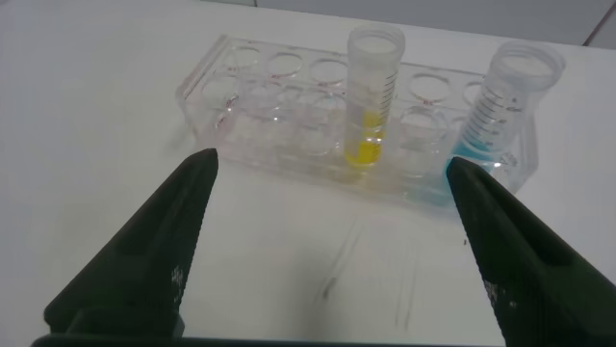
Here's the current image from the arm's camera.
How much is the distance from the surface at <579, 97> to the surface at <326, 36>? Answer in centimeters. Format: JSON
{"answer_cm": 27.6}
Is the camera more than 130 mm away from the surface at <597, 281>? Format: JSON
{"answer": false}
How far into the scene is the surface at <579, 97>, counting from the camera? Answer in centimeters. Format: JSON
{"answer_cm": 30.5}
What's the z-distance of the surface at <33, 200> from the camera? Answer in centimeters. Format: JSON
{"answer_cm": 27.2}
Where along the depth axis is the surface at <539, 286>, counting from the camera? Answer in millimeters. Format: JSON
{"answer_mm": 72}
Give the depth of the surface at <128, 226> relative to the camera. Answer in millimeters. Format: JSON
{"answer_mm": 84}
